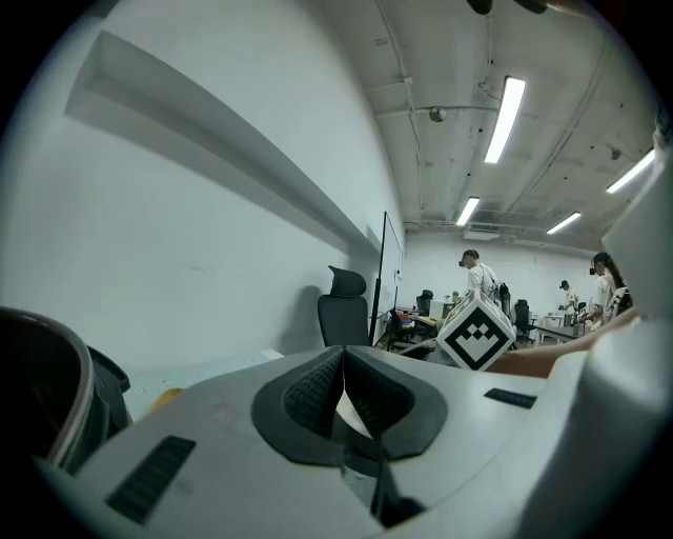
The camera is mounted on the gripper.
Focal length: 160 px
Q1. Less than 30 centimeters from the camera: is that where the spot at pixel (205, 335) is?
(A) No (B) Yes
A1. A

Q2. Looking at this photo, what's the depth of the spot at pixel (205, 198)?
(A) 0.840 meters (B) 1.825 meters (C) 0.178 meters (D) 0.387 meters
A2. D

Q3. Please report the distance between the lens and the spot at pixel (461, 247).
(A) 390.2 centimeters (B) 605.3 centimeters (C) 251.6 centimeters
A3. A

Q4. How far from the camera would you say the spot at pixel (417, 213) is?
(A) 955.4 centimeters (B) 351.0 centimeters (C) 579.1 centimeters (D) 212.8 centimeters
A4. B

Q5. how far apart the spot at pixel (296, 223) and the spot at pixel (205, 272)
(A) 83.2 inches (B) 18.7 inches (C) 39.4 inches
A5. B

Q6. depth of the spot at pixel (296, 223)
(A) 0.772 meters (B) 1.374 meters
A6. A

